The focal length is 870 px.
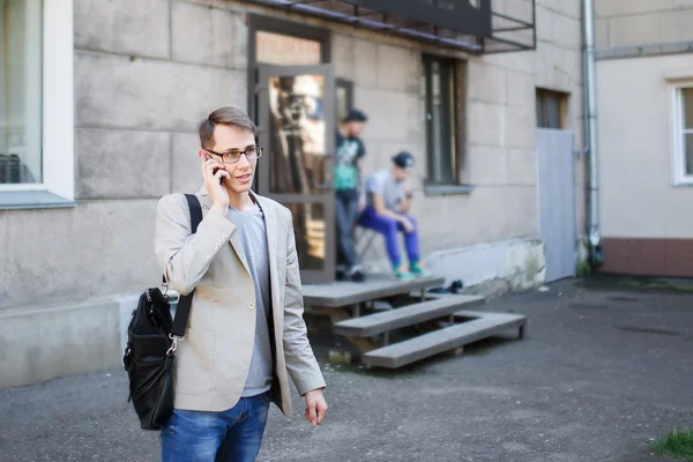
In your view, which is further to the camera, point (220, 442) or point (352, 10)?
point (352, 10)

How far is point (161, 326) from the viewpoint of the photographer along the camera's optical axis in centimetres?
260

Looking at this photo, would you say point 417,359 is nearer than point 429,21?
Yes

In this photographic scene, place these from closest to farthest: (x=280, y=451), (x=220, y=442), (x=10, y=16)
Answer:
1. (x=220, y=442)
2. (x=280, y=451)
3. (x=10, y=16)

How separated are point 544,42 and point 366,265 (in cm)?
586

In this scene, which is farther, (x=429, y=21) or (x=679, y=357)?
(x=429, y=21)

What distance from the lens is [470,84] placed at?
1152 cm

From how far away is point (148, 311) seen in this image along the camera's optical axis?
2.60 m

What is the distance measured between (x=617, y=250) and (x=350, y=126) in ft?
24.6

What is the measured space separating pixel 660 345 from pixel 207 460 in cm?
674

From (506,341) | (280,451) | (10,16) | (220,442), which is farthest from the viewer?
(506,341)

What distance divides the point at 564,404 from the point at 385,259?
3.99 metres

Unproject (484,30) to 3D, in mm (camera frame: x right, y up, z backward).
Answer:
(1683, 2443, -10617)

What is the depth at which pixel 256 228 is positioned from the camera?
2756mm

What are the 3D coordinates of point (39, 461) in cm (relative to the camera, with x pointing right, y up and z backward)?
(-166, -125, -472)

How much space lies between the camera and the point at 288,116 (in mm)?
8234

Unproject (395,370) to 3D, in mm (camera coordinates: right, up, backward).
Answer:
(403, -1142, -7148)

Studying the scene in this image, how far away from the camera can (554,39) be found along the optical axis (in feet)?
45.4

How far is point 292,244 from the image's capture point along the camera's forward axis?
2967 mm

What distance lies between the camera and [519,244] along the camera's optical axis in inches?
489

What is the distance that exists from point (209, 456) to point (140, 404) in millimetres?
254

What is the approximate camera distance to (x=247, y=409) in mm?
2652

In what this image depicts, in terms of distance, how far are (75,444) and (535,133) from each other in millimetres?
9634
